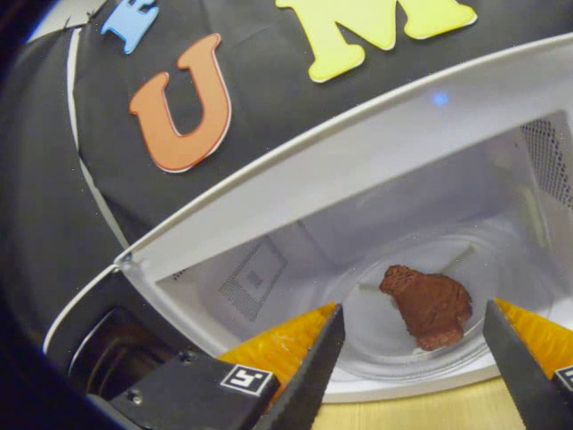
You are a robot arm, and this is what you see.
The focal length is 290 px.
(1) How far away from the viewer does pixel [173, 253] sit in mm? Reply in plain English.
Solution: Approximately 178mm.
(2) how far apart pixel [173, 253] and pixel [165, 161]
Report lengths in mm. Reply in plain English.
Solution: Straight line: 589mm.
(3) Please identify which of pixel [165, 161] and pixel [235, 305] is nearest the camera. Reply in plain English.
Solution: Should be pixel [235, 305].
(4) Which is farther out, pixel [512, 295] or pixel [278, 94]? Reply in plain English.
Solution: It's pixel [278, 94].
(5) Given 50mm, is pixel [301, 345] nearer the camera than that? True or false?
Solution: false
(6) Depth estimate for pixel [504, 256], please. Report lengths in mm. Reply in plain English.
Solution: The depth is 238mm.
